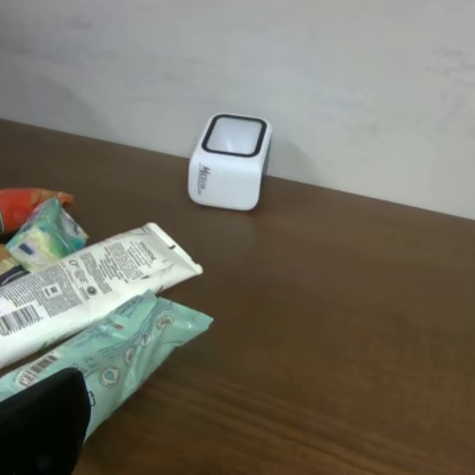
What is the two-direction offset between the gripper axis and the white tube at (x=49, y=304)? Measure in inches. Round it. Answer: 7 inches left, then 4 inches down
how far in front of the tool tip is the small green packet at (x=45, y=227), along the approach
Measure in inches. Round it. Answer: 11 inches
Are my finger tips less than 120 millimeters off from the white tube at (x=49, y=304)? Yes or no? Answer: no
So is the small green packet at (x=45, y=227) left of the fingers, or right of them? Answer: left
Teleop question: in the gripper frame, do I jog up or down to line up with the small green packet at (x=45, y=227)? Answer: down
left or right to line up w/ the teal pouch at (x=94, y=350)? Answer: left
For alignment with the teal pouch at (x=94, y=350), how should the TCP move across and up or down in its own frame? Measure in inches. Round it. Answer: 5 inches left, then 4 inches down
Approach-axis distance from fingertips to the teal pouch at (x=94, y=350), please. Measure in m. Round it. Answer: 0.15 meters
